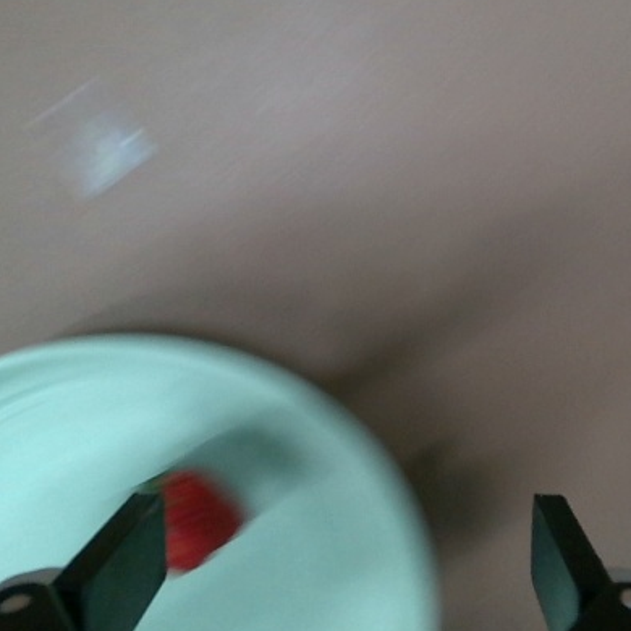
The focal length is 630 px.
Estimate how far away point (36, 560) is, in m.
0.20
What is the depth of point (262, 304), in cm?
21.2
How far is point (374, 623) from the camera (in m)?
0.22
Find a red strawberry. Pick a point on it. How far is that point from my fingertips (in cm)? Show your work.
Where the fingertips would meet: pixel (350, 507), depth ≈ 16.4 cm
Red strawberry: pixel (203, 518), depth ≈ 19.4 cm
Forward = object depth - fingertip depth = 19.4 - 16.4 = 3.0 cm
Right of the fingertips ≈ -4.8 cm
Down from the fingertips ≈ 1.5 cm
Straight-line distance = sqrt(forward^2 + right^2 + down^2) = sqrt(3.0^2 + (-4.8)^2 + 1.5^2) = 5.9 cm
